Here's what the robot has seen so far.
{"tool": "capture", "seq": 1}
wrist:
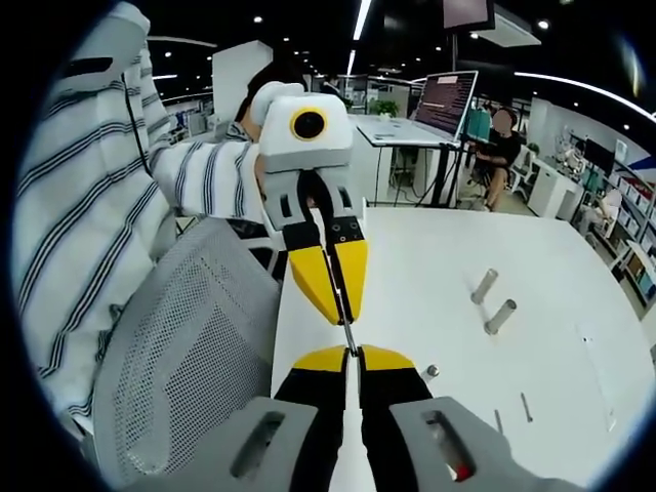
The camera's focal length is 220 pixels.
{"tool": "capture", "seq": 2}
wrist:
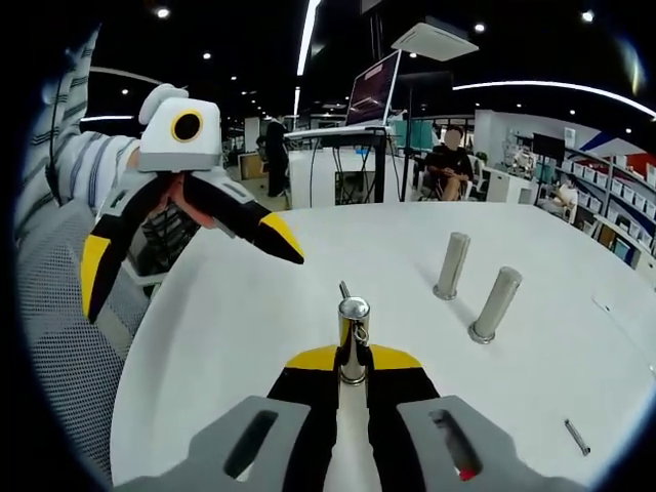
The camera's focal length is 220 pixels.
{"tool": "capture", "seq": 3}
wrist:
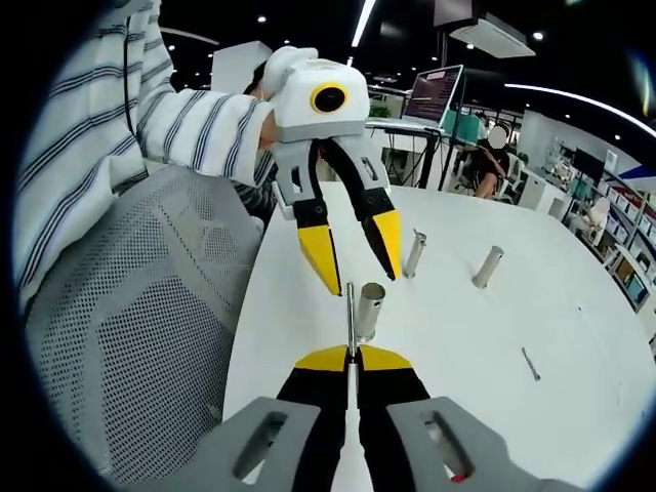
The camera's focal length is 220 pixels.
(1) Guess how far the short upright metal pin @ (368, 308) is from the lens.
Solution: Looks like 17.1 centimeters.
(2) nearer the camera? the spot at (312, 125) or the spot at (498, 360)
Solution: The spot at (312, 125) is the nearer one.
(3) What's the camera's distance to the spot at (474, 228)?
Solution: The camera is 42.1 centimeters from the spot at (474, 228).
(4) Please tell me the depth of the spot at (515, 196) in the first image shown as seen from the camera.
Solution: It's roughly 264.3 centimeters from the lens.
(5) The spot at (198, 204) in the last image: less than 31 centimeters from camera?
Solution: Yep
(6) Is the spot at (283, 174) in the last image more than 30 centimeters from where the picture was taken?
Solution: Nope
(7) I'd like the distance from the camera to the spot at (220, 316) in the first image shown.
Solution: Roughly 22.5 centimeters.
